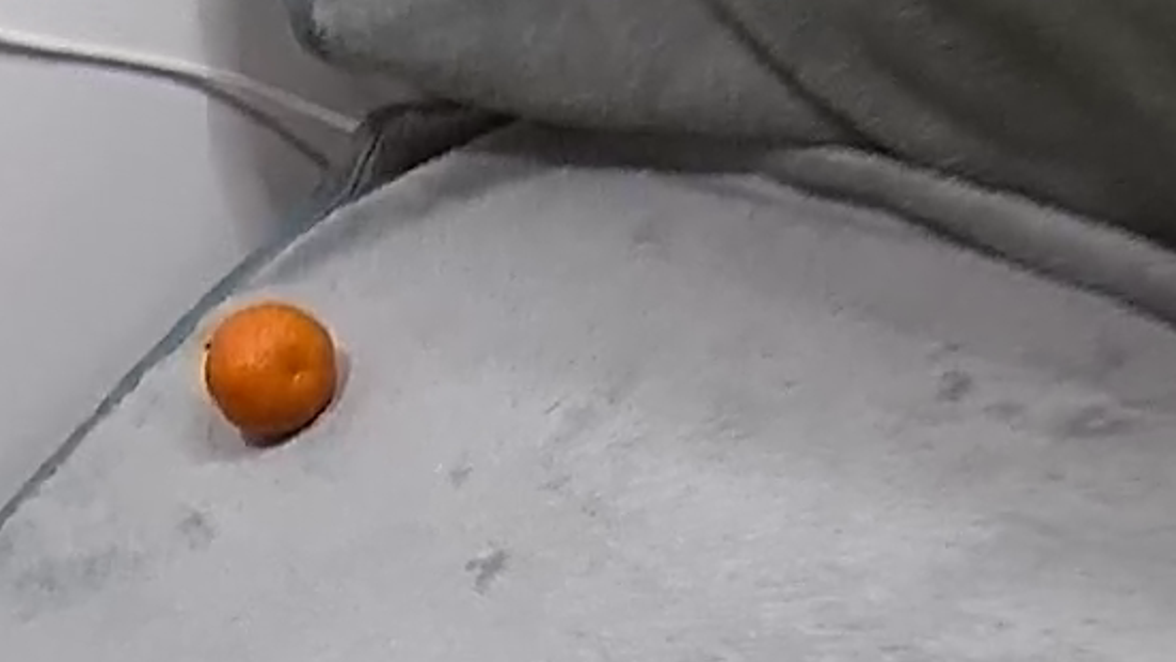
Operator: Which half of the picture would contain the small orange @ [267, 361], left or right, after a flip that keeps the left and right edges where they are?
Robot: left
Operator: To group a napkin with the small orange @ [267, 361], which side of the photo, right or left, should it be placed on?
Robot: left
